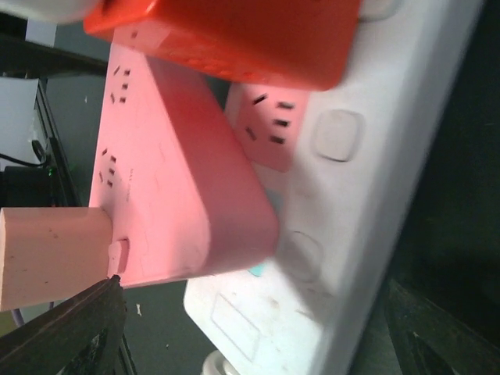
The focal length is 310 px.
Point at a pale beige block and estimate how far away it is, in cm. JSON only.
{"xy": [43, 258], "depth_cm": 14.4}
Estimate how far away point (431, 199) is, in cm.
10.2
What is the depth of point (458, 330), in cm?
6.7
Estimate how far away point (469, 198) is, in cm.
9.4
